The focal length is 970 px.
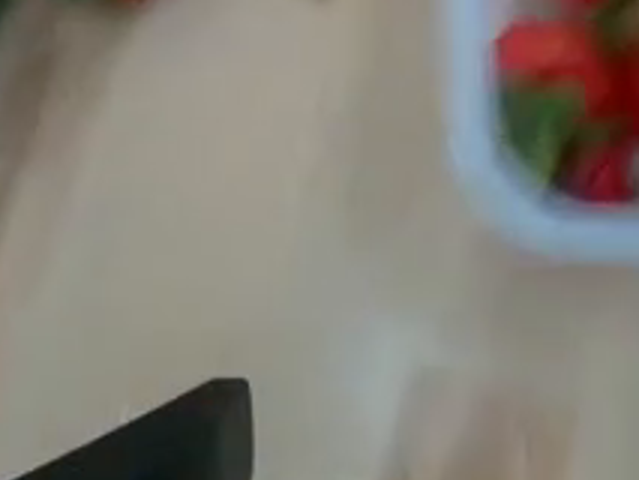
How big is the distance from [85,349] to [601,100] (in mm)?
132

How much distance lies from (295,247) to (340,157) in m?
0.03

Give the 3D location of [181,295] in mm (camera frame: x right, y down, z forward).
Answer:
(-31, 13, 234)

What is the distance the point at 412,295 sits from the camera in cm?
23.6

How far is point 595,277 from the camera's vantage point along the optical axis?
0.782 feet

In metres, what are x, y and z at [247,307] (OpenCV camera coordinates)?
(-0.016, 0.016, 0.234)

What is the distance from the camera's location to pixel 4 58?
0.24 metres

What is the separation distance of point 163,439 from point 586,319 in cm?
16.6

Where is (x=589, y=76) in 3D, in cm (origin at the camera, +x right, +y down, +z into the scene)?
(6.3, -3.8, 22.1)

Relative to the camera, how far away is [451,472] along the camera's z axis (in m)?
0.23

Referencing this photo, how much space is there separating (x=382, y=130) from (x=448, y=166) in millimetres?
19

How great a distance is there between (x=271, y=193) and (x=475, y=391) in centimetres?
6.9

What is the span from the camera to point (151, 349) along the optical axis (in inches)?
9.10

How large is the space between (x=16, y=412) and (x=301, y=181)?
0.271 feet

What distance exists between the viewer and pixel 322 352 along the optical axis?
0.23 metres

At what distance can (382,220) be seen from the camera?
0.24 meters

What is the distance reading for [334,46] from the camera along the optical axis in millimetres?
248

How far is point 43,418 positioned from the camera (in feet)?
0.74
